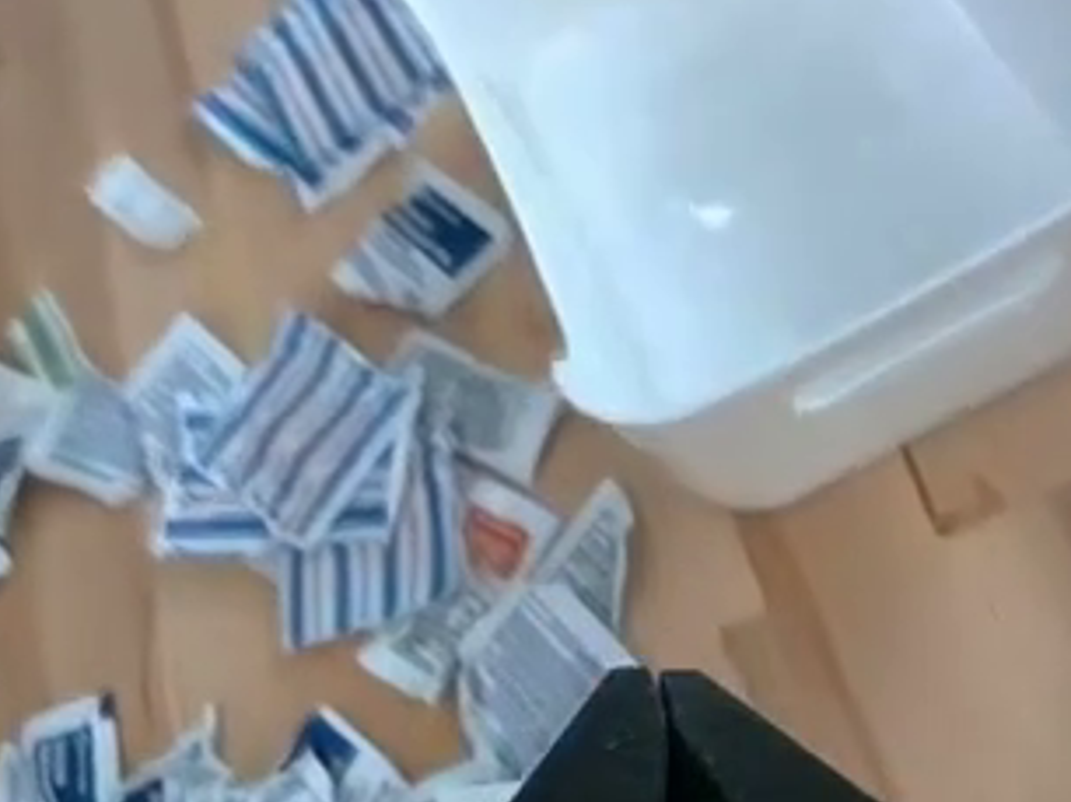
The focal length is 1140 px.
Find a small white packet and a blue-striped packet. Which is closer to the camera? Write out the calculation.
Small white packet: pixel (425, 250), depth ≈ 35.2 cm
Blue-striped packet: pixel (355, 583), depth ≈ 31.6 cm
Comparison: 31.6 < 35.2
Closer: blue-striped packet
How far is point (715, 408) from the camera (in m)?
0.21
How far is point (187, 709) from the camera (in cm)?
33.7
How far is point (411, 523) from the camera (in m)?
0.32
